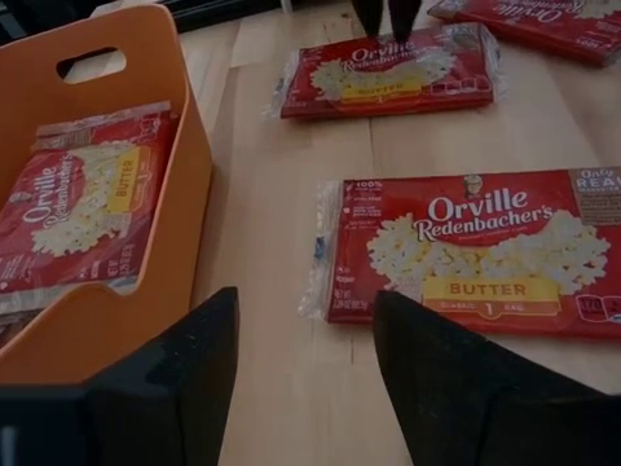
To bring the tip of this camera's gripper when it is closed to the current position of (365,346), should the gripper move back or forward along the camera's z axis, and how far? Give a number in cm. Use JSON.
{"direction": "forward", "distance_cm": 11.6}

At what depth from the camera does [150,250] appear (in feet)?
0.64

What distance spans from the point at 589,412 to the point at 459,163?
0.869 feet

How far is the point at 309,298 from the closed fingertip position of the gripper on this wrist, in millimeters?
142

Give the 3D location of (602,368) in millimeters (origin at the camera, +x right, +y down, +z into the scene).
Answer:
(132, 61, 199)

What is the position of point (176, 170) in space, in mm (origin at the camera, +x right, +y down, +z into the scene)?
(-79, -37, 242)

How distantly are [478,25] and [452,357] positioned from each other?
370mm

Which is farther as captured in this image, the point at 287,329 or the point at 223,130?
the point at 223,130

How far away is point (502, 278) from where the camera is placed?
223 millimetres

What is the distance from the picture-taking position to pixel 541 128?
0.30 m

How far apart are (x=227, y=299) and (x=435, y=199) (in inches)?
7.64

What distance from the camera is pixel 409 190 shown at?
10.60 inches

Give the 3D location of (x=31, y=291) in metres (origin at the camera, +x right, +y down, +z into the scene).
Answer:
(-0.156, 0.033, 0.220)

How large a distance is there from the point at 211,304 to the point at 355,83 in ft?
0.99

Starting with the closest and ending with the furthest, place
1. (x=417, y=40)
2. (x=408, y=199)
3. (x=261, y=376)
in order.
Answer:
(x=261, y=376)
(x=408, y=199)
(x=417, y=40)

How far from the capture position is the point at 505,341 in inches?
8.45

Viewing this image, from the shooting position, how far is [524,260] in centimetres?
22.7

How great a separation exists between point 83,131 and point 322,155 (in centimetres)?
18.5

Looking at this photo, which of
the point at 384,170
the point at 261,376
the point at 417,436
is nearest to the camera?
the point at 417,436

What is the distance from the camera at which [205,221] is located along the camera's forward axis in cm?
30.8

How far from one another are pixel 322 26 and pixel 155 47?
22.0 cm

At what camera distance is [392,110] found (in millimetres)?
331

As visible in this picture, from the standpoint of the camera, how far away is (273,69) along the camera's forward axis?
42.5cm

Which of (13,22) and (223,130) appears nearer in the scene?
(223,130)

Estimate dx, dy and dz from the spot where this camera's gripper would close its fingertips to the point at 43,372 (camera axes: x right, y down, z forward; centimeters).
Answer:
(-9.6, 2.9, 3.0)

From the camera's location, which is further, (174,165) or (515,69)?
(515,69)

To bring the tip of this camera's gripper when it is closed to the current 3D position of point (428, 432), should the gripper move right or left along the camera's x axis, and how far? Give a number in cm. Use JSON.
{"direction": "right", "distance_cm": 2.1}
